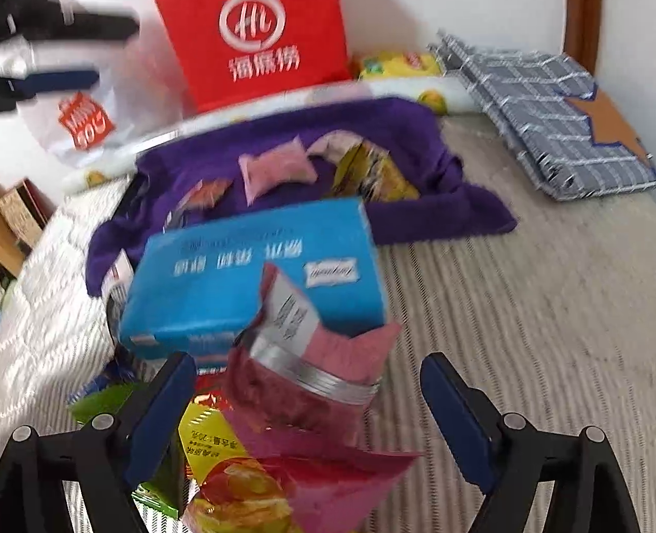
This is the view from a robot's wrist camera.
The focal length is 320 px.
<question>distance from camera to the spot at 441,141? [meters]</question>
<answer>The spot at 441,141 sits about 0.264 m away.</answer>
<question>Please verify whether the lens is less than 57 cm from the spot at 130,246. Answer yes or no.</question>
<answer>Yes.</answer>
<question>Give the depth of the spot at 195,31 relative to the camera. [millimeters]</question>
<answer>Its depth is about 305 mm.</answer>
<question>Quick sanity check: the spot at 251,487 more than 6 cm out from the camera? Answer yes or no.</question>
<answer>Yes.</answer>
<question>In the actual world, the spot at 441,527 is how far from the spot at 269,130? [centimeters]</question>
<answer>Around 41.3 cm.</answer>
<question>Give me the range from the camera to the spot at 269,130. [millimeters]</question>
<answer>Close to 362 mm.</answer>
